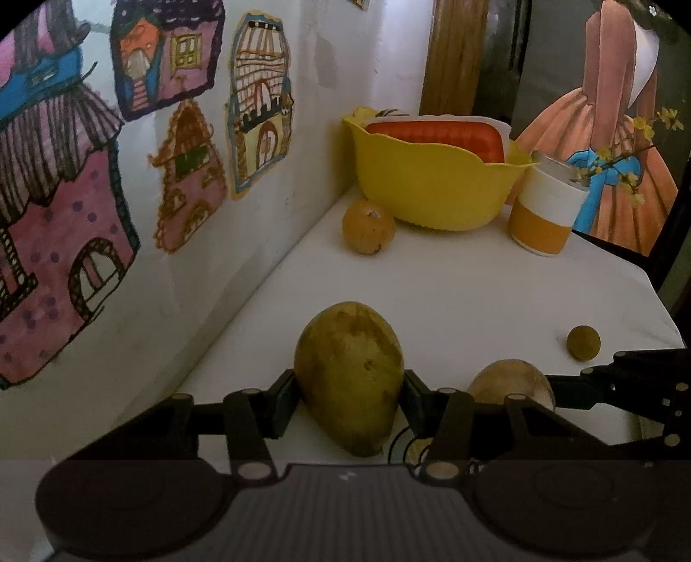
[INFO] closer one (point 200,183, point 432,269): point 200,183
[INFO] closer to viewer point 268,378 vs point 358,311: point 358,311
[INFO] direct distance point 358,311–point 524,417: 3 in
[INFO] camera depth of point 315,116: 9 in
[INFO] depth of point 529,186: 12 in
